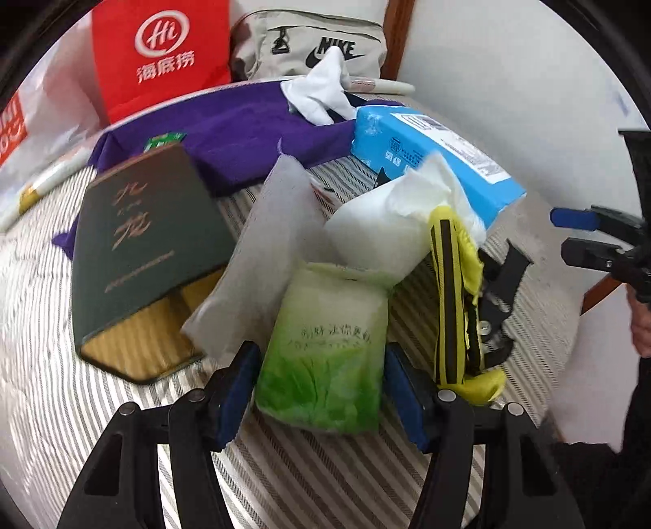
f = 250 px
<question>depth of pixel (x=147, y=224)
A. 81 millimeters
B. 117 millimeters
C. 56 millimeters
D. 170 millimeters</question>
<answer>A.</answer>
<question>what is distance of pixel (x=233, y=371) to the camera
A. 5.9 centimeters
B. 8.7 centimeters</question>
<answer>B.</answer>
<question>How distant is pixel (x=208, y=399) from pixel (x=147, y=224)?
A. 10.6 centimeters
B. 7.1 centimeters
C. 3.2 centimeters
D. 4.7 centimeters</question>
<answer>B.</answer>
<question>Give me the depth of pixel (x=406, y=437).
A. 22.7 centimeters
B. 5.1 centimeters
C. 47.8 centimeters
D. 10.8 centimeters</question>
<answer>D.</answer>
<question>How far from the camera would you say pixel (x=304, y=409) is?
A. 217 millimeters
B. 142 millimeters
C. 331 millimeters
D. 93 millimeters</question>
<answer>D.</answer>
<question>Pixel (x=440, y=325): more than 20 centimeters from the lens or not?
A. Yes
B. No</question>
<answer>B.</answer>
